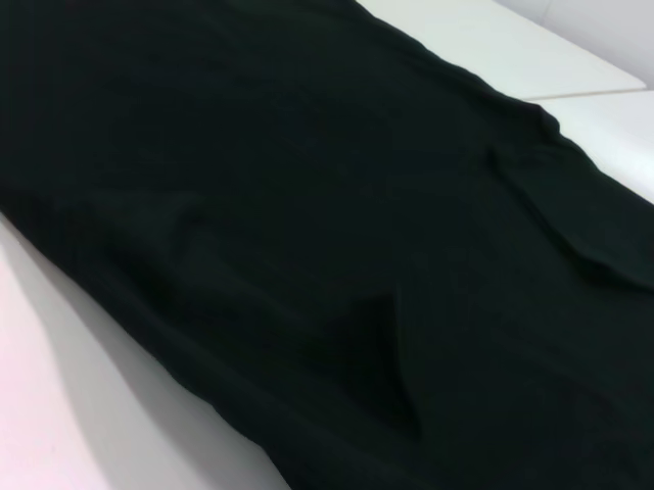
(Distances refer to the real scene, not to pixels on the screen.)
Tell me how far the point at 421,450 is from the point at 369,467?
2.8 centimetres

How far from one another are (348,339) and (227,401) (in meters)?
0.072

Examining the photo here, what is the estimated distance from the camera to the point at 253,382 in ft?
0.867

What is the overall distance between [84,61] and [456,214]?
11.31 inches

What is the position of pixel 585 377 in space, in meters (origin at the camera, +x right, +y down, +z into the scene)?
(0.140, 0.068, 0.332)

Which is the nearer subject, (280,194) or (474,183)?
(280,194)

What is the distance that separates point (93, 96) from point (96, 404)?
24.9 cm

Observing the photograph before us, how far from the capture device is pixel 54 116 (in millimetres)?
384

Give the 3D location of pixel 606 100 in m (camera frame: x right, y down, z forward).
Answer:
(0.350, -0.182, 0.770)

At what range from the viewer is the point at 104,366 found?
0.833 feet

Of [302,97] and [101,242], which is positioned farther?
[302,97]

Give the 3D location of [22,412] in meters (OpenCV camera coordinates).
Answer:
(-0.108, 0.060, 0.229)

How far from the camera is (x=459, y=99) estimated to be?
603mm

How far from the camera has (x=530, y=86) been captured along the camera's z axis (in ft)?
2.402

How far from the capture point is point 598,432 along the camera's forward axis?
0.301 metres

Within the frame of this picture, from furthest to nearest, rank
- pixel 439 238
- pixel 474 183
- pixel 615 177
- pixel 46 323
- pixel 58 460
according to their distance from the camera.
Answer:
1. pixel 615 177
2. pixel 474 183
3. pixel 439 238
4. pixel 46 323
5. pixel 58 460

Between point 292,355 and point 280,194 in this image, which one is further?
point 280,194

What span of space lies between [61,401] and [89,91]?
0.253m

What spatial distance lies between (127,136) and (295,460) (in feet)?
0.787

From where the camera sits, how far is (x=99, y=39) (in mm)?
491

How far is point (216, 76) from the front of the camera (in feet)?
1.639

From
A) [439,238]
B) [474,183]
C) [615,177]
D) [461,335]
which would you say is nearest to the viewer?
[461,335]

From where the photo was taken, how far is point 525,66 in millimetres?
790
